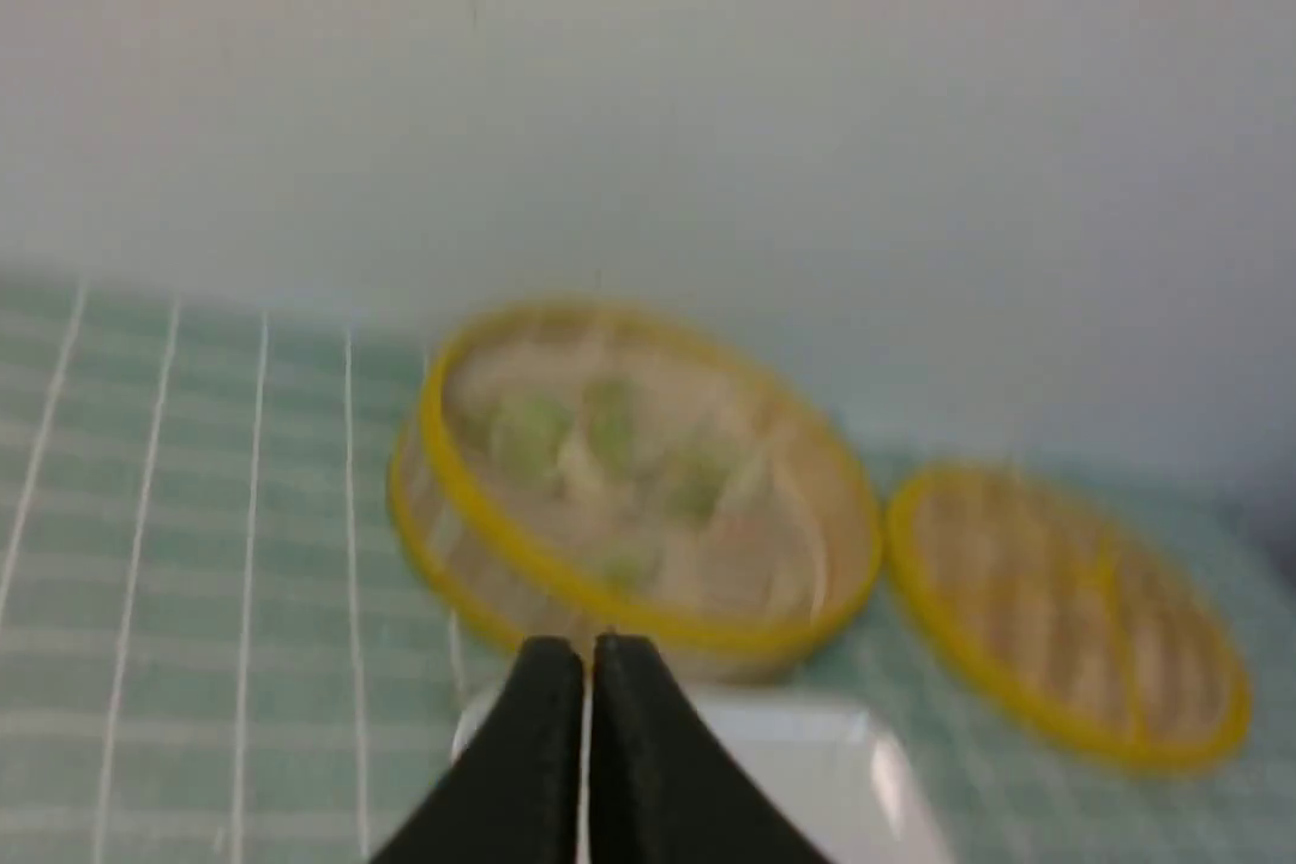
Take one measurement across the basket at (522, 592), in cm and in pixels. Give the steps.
True size ≈ 26.5 cm
Edges: (395, 451), (880, 529)
Size in pixels = √((880 - 395)² + (529 - 451)²) = 491 px
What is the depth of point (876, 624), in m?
0.63
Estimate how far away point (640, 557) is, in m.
0.56
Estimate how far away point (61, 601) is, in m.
0.44
